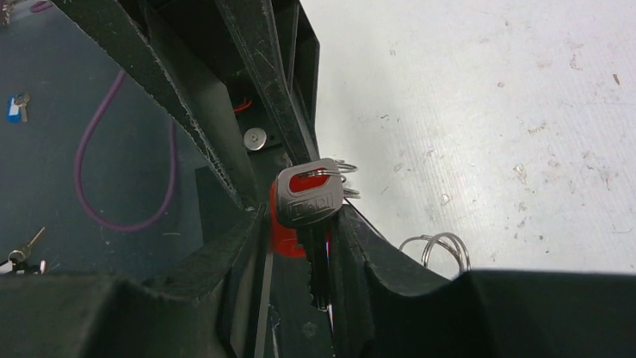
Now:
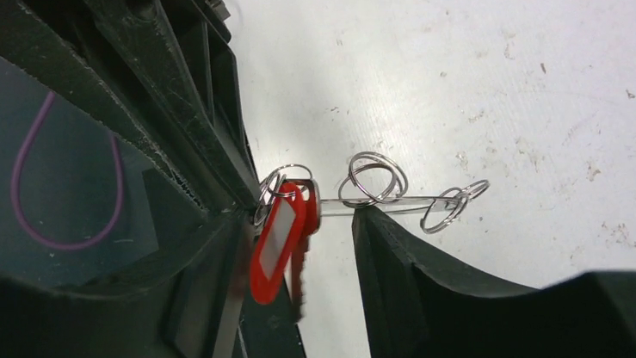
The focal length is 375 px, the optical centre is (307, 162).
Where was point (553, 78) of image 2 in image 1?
[628, 90]
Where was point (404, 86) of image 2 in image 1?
[458, 96]
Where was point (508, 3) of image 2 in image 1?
[574, 14]
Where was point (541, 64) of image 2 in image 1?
[614, 75]
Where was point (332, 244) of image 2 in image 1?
hidden
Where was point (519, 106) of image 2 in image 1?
[587, 118]
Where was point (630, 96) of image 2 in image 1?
out of view
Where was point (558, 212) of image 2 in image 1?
out of view
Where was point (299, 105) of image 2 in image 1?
[349, 112]
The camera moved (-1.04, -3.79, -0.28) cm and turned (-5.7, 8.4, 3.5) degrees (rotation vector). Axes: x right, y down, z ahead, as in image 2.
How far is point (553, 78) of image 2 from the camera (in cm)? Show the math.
In image 1: (628, 90)
Lens distortion: too large to triangulate
Depth by eye ≈ 41.3 cm
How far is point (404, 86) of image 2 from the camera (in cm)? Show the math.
In image 1: (458, 96)
Lens distortion: small
With the camera's turn undone = (458, 96) rotated by (5.7, -8.4, -3.5) degrees = (395, 53)
Disparity in y = 53 - 86 = -33 px
Pixels from centre = 53 - 162 = -109 px
Depth = (focal length × move down - pixels from centre × move ahead) / disparity = (375 × (-3.79) - (-109) × (-0.28)) / (-33) = (-1421.25 - 30.52) / (-33) = -1451.77 / (-33) = 44.0 cm
